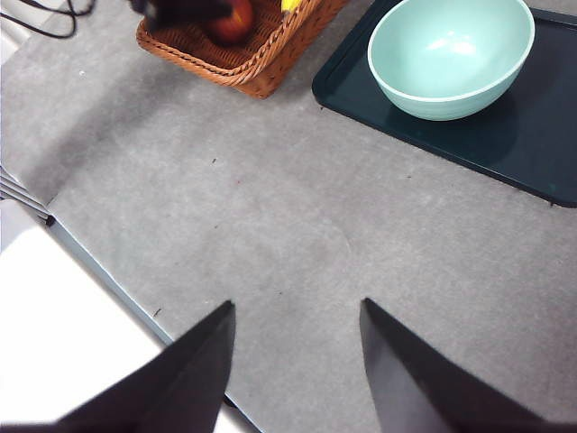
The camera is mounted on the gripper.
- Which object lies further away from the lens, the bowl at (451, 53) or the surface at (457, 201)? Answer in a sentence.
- Of the pair the bowl at (451, 53) and the surface at (457, 201), the one farther out is the bowl at (451, 53).
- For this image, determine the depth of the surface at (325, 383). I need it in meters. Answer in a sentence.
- The surface at (325, 383) appears at a camera distance of 0.294m.
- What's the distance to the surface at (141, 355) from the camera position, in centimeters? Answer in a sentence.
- From the lens, the surface at (141, 355) is about 35.3cm away.
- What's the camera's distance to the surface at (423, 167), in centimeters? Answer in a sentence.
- The range from the camera to the surface at (423, 167) is 34.0cm.
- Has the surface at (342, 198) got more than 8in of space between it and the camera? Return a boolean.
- true
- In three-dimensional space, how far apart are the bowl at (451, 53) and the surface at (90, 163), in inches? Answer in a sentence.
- Taking depth into account, the bowl at (451, 53) and the surface at (90, 163) are 16.0in apart.
